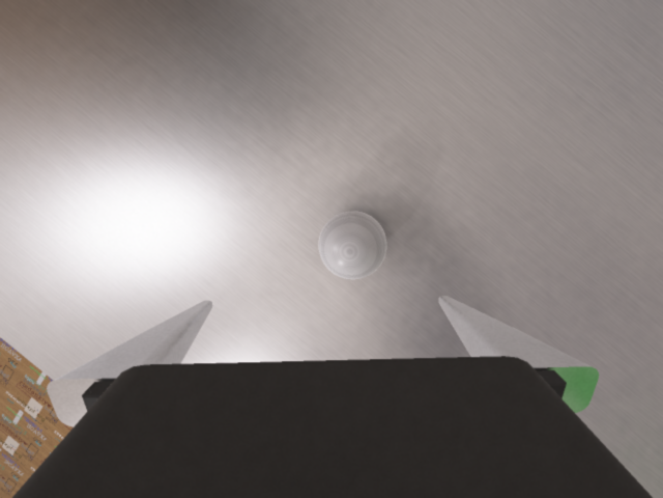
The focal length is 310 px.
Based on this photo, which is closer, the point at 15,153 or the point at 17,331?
the point at 15,153

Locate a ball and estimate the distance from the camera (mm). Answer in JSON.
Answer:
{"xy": [352, 245], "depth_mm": 228}

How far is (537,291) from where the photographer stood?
10.57 inches

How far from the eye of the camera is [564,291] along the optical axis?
265mm

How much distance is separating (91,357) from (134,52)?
329 mm

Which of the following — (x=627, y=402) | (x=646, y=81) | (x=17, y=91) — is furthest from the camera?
(x=17, y=91)

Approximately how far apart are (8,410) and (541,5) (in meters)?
2.281

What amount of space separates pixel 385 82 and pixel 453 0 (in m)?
0.075

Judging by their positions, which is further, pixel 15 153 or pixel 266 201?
pixel 15 153

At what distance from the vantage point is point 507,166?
253 mm

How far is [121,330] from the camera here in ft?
1.123

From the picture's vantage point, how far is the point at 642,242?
0.249 meters

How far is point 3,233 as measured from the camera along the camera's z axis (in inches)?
13.44

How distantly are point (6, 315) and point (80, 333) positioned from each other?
0.098 meters

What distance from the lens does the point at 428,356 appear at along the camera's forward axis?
29.5 centimetres

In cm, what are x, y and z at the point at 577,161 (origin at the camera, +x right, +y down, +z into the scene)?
(19.6, -7.0, 24.5)

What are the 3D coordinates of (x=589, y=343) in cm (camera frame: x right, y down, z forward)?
(22.7, 8.3, 27.0)

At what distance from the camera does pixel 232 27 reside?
0.869 ft
